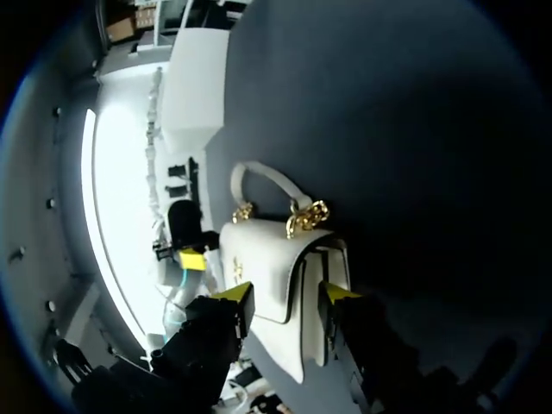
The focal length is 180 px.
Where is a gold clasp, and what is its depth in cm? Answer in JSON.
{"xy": [305, 219], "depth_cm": 13.6}
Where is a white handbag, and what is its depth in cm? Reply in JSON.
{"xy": [286, 259], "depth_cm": 11.0}
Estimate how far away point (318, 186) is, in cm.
14.9
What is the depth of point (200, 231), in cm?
33.0
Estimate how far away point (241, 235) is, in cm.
18.2
